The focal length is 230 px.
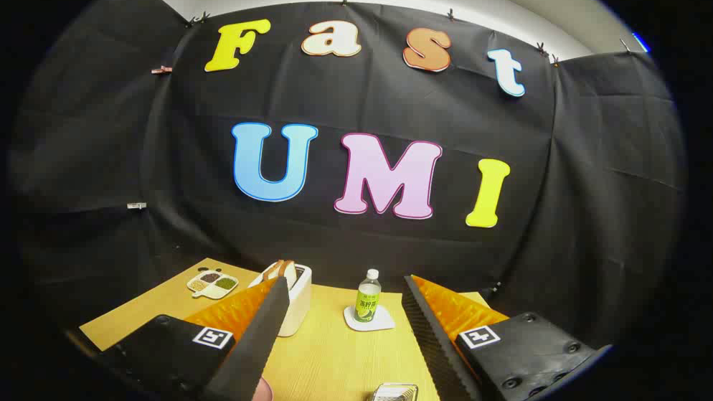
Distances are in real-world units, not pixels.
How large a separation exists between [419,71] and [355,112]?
31.0 cm

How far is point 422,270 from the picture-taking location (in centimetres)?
85.6

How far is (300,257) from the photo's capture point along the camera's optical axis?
2.826ft

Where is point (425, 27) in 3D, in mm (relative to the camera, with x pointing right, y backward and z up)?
(296, -680, 809)

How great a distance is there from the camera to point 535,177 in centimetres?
78.0

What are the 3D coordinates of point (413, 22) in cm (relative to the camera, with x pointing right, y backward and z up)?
(24.6, -67.6, 83.6)

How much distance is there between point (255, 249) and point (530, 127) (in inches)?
50.25

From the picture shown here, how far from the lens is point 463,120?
2.460 feet

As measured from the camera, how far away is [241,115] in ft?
2.50

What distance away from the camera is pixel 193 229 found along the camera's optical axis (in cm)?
86.2

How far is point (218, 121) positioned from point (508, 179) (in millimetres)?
1175

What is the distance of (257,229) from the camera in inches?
33.35

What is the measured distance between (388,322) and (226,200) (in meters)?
0.77

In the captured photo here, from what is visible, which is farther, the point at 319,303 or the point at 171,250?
the point at 171,250

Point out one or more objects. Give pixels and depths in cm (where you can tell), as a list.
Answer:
- white toaster (294,301)
- desk (323,365)
- pink plate (261,397)
- divided dish (213,283): 66.3 cm
- white coaster (371,319): 59.9 cm

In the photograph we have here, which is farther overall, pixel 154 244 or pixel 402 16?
pixel 154 244

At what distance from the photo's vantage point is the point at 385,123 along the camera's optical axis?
2.493 feet

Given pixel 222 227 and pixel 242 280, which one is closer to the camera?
pixel 242 280
